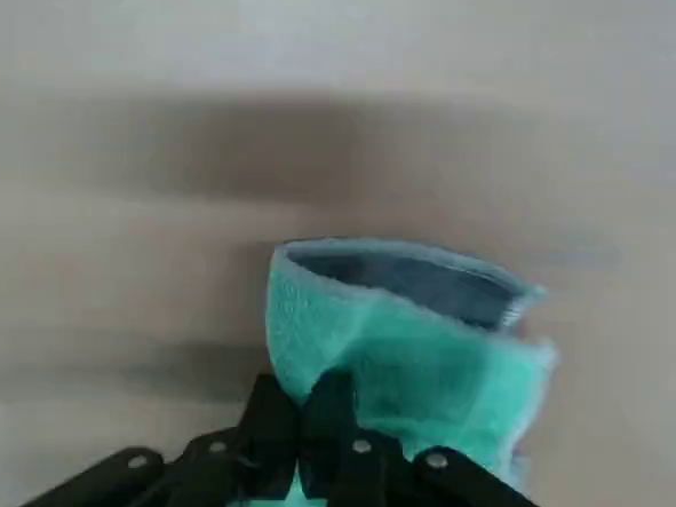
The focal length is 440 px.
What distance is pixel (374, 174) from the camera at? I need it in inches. 6.0 in.
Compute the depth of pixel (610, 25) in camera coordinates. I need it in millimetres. 138 mm.
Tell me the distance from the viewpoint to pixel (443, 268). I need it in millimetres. 156 mm.
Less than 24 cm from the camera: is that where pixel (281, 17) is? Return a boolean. True
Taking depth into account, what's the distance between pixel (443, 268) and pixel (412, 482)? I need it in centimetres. 7.8 cm.
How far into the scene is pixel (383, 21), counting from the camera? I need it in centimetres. 13.3 cm.
